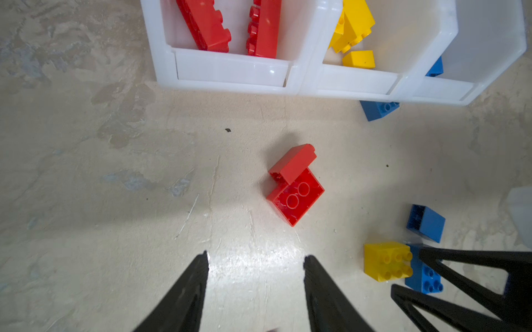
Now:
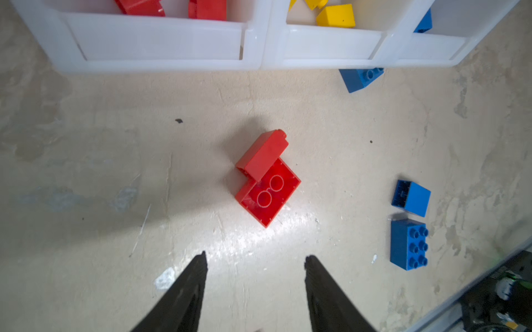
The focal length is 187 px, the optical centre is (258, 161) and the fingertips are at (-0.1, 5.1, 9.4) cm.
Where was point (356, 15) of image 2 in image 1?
[376, 59]
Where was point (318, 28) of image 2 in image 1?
[345, 68]
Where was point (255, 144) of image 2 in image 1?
[288, 154]
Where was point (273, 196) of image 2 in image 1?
[300, 200]
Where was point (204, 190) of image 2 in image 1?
[241, 189]
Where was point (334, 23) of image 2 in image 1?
[357, 64]
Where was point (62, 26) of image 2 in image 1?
[171, 56]
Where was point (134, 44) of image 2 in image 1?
[211, 71]
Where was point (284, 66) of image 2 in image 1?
[317, 94]
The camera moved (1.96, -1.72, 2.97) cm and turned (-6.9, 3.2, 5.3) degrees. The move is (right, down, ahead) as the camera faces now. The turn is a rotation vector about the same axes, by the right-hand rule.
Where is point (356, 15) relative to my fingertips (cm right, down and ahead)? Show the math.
Same point in image 1: (376, 59)
Lens distortion: small
With the camera's turn undone = (376, 59) rotated by (6.9, -3.2, -5.3) degrees = (359, 21)
Parallax in y = 21 − 15 = 6 px, too small to triangulate
Estimated depth ≈ 17.9 cm
Right of the camera ≈ 9.5 cm
Down from the camera ≈ -13.1 cm
Offset = (right, down, depth) − fingertips = (9.5, -13.1, 17.9) − (-0.1, 5.1, 9.4) = (9.6, -18.2, 8.5) cm
Would closing now pinch that exact spot? no
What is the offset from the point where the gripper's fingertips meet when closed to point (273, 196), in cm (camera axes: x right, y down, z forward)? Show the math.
Same point in image 1: (300, 200)
Lens distortion: small
With the camera's turn undone = (300, 200) rotated by (6.9, -3.2, -5.3) degrees = (291, 173)
Parallax in y = 173 − 196 = -23 px
Pixels from centre = 173 − 161 = 12 px
Depth = (focal length × move down − pixels from centre × move ahead) ÷ parallax = (187 × (-1.72) − 12 × 2.97) ÷ (-23) = (-321.64 − 35.64) ÷ (-23) = -357.28 ÷ (-23) = 15.5 cm
Right of the camera = (x − centre x) × depth ÷ focal length = (273 − 258) × 15.5 ÷ 187 = 1.2 cm
Down from the camera = (y − centre y) × depth ÷ focal length = (196 − 161) × 15.5 ÷ 187 = 2.9 cm
Offset = (right, down, depth) − fingertips = (1.2, 2.9, 15.5) − (-0.1, 5.1, 9.4) = (1.3, -2.2, 6.1) cm
Would closing now pinch that exact spot? no
